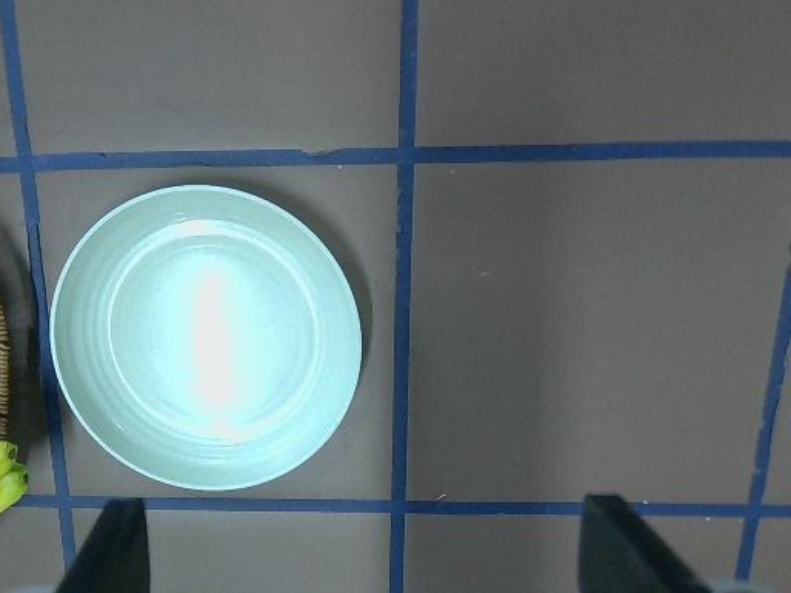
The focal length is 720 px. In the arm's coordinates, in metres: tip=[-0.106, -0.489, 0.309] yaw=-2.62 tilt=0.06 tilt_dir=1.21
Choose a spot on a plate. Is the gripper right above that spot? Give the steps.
Plate: pixel (203, 322)
Spot straight below the gripper: (362, 279)
Error right in the image ≈ -0.102 m
Error up in the image ≈ -0.027 m
Image right, in the arm's axes = (cos(yaw), sin(yaw)) = (cos(-2.62), sin(-2.62)) = (-0.867, -0.498)
Image up, in the arm's axes = (-sin(yaw), cos(yaw)) = (0.498, -0.867)
Move = error right · image right + error up · image up = -0.102 · (-0.867, -0.498) + (-0.027) · (0.498, -0.867) = (0.075, 0.074) m
Goal = tip + move = (-0.106, -0.489) + (0.075, 0.074) = (-0.031, -0.415) m
Distance to move = √(0.075² + 0.074²) = 0.105 m
Lined up (within 0.02 m)? 0.105 ≥ 0.02, so no
